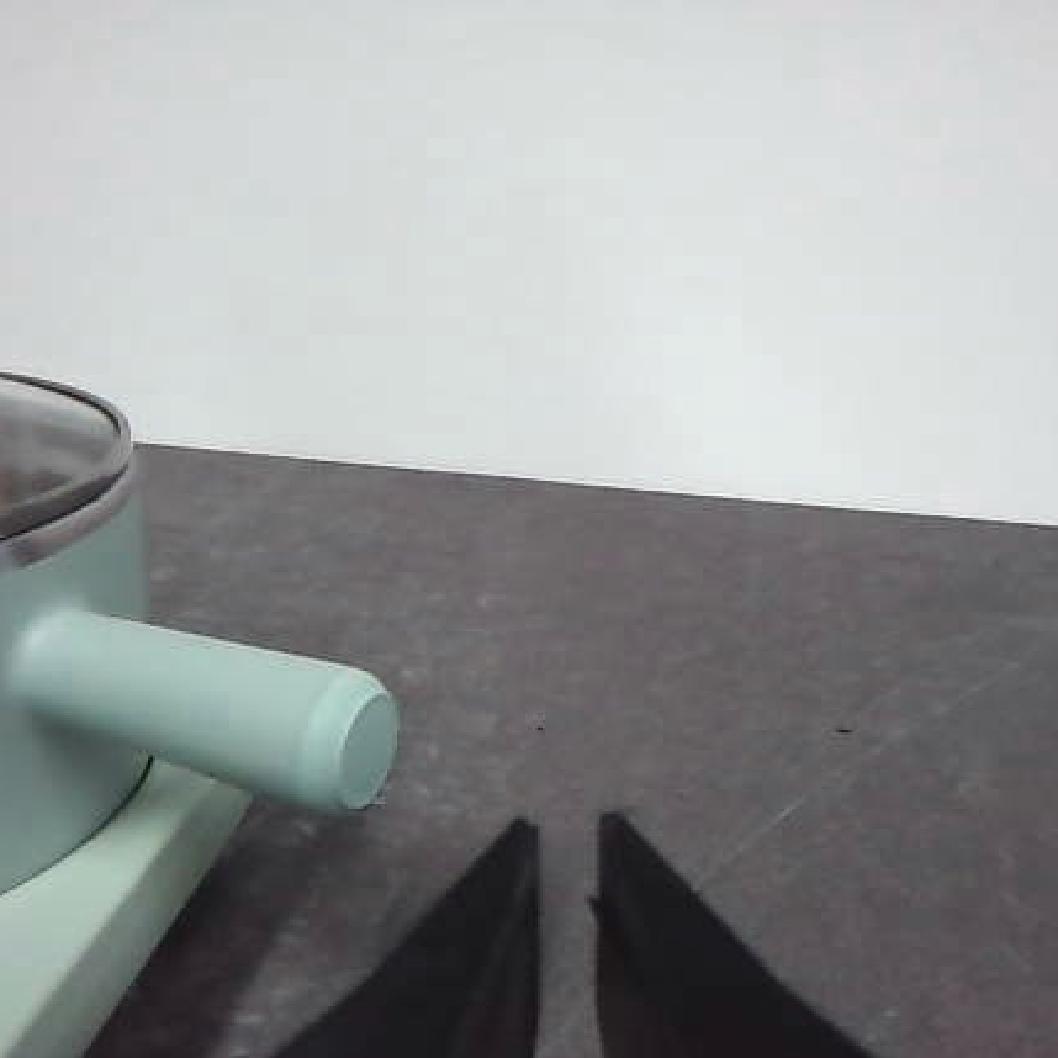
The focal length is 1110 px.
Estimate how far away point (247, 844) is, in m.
0.376
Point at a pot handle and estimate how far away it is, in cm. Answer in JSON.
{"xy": [203, 701], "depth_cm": 23.5}
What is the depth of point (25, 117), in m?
0.710
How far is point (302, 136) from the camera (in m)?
0.694
